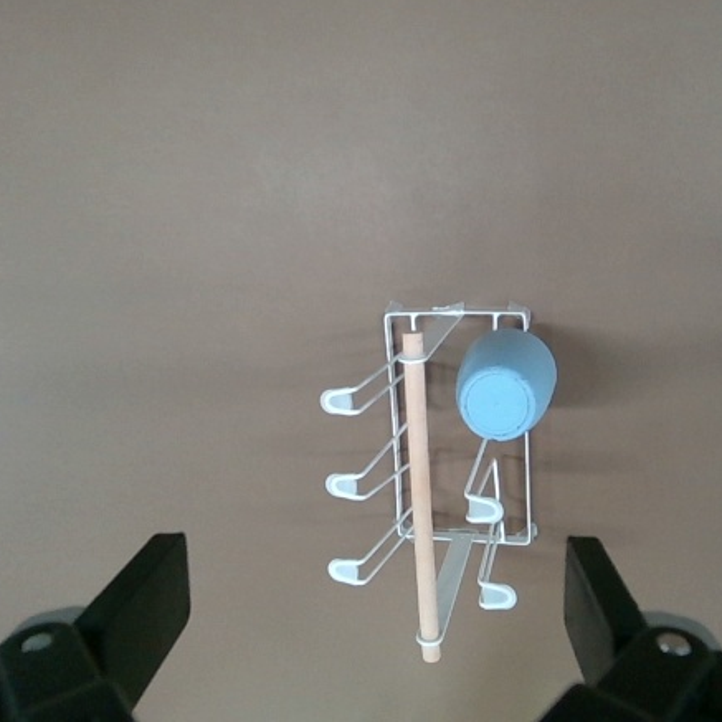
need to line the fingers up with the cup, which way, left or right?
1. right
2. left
1
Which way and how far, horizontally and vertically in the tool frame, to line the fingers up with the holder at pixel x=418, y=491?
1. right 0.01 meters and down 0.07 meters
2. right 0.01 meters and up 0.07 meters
1
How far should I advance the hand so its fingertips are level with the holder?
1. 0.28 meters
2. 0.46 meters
1
